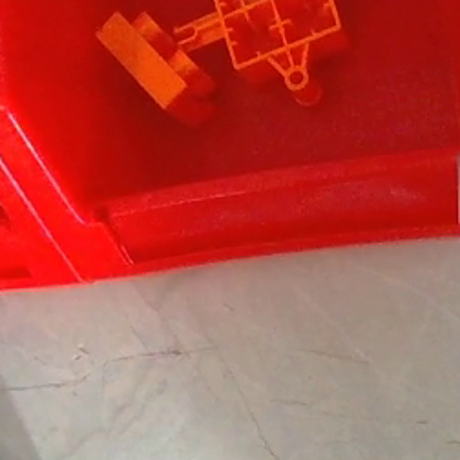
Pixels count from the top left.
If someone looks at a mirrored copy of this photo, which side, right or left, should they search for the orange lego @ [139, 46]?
right
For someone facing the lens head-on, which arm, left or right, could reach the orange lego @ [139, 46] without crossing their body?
right
